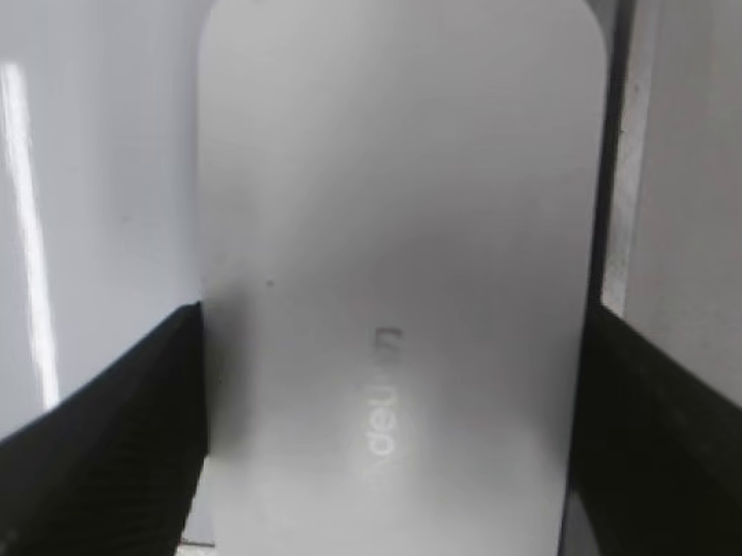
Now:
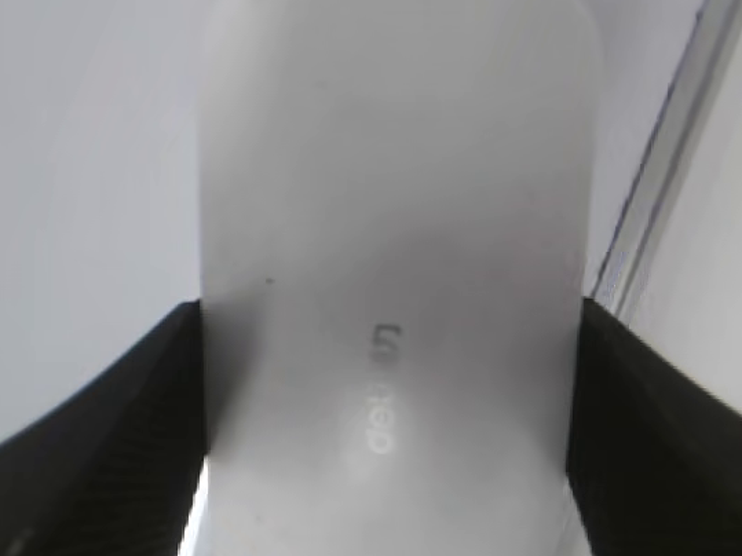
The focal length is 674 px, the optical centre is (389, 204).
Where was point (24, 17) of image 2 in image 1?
out of view
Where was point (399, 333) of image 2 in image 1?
moved
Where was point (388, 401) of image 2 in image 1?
moved
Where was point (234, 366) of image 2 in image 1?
moved
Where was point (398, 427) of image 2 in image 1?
moved
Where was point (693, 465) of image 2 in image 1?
on the gripper
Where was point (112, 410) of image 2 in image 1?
on the gripper
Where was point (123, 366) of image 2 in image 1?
on the gripper
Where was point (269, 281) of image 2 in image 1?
moved
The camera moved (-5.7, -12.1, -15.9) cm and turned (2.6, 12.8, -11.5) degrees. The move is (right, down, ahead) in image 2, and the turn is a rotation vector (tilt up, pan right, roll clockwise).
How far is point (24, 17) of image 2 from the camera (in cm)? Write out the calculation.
In image 1: out of view, so can't triangulate
Depth ≈ 24.6 cm
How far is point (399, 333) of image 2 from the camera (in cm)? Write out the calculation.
In image 1: it moved, so can't triangulate
Depth ≈ 10.5 cm
